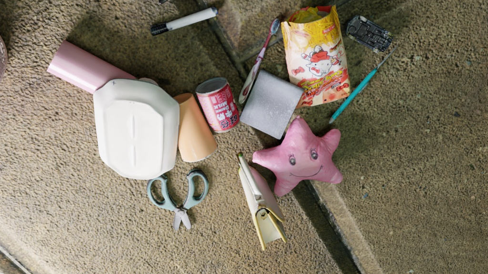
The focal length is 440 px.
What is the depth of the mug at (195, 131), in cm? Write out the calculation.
Edge pixels: (176, 95), (203, 159)
Actual size parallel to the image plane ≈ 13.9 cm
Apparent size = √((203 - 176)² + (159 - 95)²) = 69 px
Distance from the camera = focal length · actual size / apparent size = 440 · 13.9 / 69 = 88.6 cm
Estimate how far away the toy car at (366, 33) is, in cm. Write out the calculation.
Edge pixels: (348, 22), (388, 46)
Actual size parallel to the image plane ≈ 9.3 cm
Apparent size = √((388 - 348)² + (46 - 22)²) = 47 px
Distance from the camera = focal length · actual size / apparent size = 440 · 9.3 / 47 = 87.1 cm
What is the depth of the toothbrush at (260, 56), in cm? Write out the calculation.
Edge pixels: (279, 18), (239, 103)
Actual size parallel to the image plane ≈ 18.5 cm
Apparent size = √((279 - 239)² + (103 - 18)²) = 94 px
Distance from the camera = focal length · actual size / apparent size = 440 · 18.5 / 94 = 86.6 cm
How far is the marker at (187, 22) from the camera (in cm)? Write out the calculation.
Edge pixels: (150, 31), (217, 11)
Actual size parallel to the image plane ≈ 13.0 cm
Apparent size = √((217 - 150)² + (31 - 11)²) = 70 px
Distance from the camera = focal length · actual size / apparent size = 440 · 13.0 / 70 = 81.7 cm
